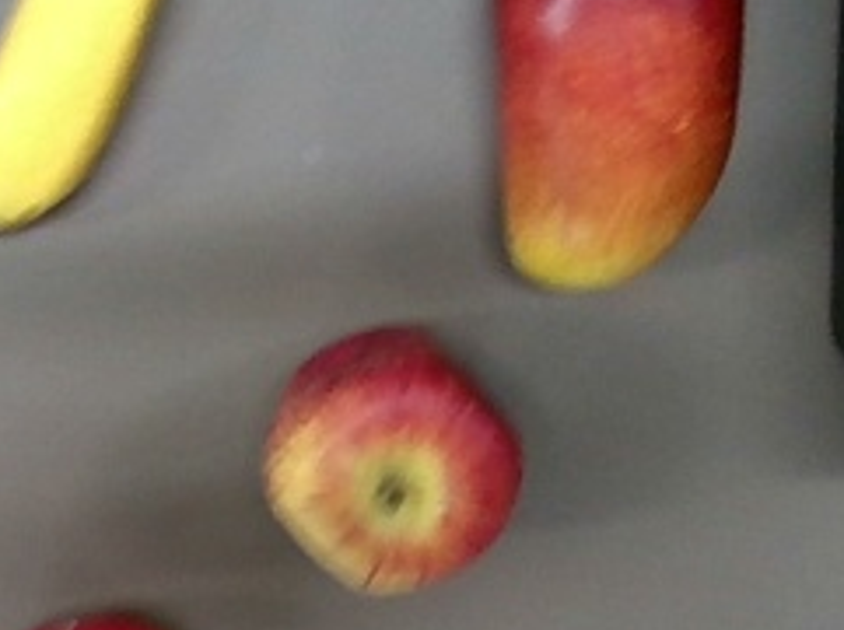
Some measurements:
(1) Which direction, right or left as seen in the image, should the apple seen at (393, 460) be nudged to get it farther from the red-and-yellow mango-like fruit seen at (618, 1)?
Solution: Left.
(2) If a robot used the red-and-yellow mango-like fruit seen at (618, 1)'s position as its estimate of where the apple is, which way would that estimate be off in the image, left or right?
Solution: Right.
